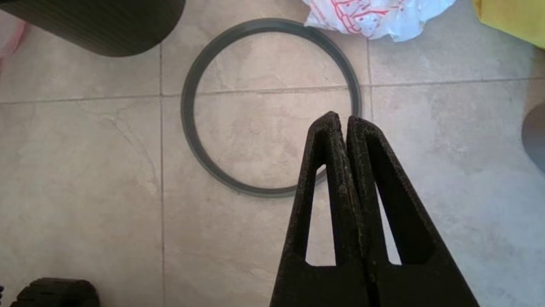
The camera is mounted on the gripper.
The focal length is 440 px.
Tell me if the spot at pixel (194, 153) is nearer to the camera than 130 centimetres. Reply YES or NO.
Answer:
YES
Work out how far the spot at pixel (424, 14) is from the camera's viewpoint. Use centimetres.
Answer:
50.4 centimetres
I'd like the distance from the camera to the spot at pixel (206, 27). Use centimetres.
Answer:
64.1 centimetres
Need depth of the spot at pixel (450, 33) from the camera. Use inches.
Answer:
23.5 inches
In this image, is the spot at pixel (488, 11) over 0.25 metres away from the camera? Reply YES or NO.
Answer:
YES
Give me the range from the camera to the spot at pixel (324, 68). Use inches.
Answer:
24.3 inches
